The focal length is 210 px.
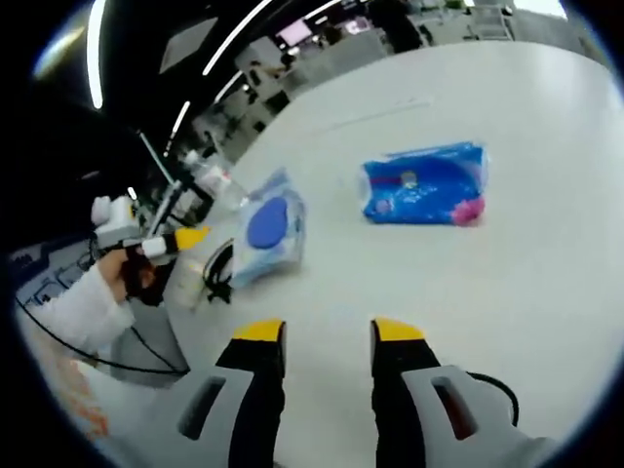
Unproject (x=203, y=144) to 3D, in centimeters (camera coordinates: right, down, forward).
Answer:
(-268.8, -189.3, 379.6)

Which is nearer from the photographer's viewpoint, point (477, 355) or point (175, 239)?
point (477, 355)

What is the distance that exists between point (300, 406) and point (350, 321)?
9.9 centimetres

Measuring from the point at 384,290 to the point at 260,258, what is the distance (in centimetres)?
15.4

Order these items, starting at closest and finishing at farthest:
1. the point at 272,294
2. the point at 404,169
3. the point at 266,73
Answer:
the point at 404,169, the point at 272,294, the point at 266,73

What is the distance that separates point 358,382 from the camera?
13.0 cm

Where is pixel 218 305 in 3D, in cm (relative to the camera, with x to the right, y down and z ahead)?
(-17.2, 12.7, 29.4)

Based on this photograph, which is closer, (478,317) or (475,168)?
(478,317)

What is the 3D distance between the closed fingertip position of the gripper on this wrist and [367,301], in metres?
0.051

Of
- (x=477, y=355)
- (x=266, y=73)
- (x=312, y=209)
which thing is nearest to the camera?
(x=477, y=355)

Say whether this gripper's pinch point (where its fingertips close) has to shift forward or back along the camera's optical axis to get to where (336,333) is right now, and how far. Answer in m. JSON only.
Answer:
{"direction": "forward", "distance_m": 0.040}

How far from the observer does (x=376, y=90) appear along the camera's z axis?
42.9cm

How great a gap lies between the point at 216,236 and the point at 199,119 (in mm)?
4619

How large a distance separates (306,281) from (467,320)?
0.166 meters

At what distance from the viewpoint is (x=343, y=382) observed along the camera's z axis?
13.6 centimetres

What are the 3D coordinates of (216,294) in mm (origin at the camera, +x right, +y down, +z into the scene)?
(-173, 107, 293)

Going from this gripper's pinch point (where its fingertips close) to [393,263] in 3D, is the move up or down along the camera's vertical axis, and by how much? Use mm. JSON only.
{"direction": "up", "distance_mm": 24}

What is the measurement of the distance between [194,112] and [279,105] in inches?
87.39

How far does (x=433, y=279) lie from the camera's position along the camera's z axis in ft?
0.481

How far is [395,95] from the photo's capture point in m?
0.360

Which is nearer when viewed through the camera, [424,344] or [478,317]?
[424,344]

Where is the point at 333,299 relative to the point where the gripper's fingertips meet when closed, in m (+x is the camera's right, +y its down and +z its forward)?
(-0.001, 0.013, 0.063)

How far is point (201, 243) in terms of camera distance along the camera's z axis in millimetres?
506

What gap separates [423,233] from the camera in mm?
174

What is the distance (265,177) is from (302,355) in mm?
402

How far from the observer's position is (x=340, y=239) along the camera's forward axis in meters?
0.229

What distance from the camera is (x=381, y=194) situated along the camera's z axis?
0.216 meters
